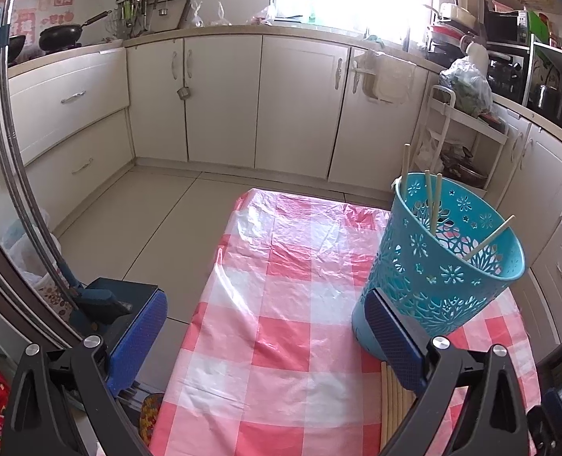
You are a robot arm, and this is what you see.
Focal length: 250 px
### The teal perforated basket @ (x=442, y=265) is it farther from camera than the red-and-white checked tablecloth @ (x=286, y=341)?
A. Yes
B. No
B

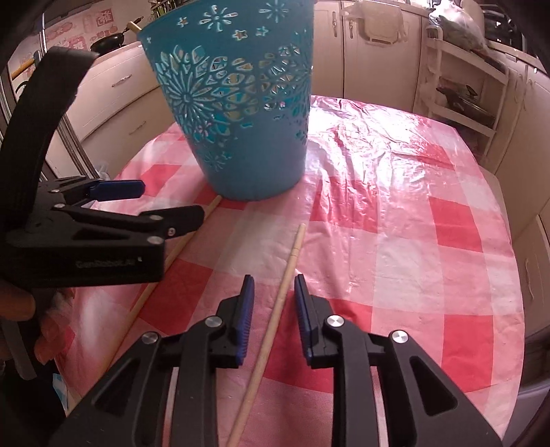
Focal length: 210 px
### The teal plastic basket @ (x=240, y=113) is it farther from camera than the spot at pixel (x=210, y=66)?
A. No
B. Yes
B

